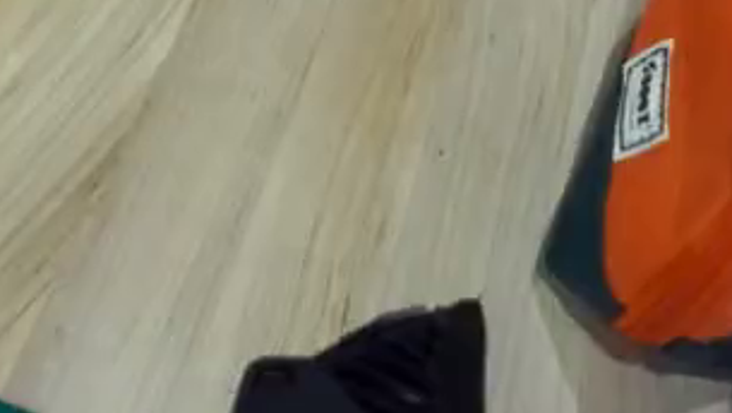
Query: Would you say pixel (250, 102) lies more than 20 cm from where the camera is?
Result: yep
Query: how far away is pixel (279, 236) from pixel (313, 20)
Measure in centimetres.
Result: about 8.7 cm
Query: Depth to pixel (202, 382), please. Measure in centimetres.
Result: about 25.4 cm
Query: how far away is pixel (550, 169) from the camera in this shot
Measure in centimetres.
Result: about 29.4 cm
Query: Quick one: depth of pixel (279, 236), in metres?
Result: about 0.277 m
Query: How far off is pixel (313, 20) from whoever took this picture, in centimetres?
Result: about 31.9 cm
